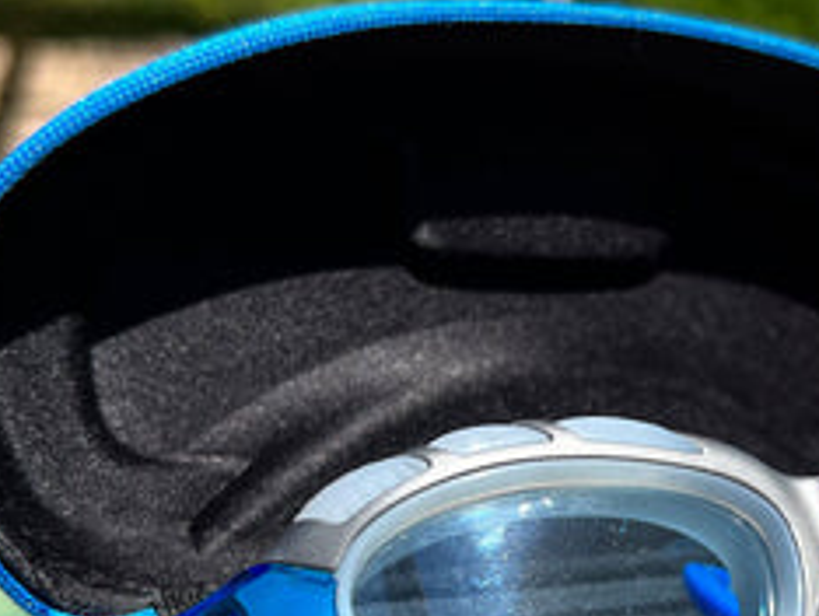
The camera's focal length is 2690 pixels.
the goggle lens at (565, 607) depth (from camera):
0.371 metres
